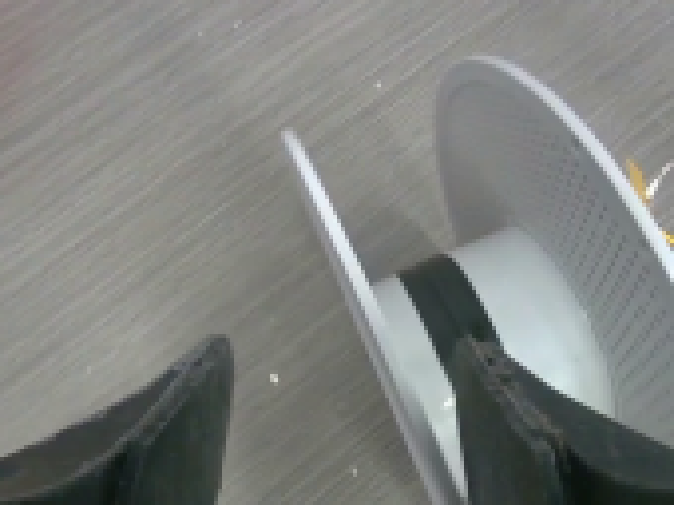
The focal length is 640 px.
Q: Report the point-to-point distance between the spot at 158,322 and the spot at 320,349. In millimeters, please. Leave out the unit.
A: 86
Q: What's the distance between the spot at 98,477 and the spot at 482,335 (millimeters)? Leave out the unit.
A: 124
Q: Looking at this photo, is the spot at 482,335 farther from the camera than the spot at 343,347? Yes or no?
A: no
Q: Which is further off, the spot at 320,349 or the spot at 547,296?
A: spot at 320,349
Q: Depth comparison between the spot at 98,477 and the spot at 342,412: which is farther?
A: spot at 342,412
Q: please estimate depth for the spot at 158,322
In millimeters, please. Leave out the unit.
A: 339
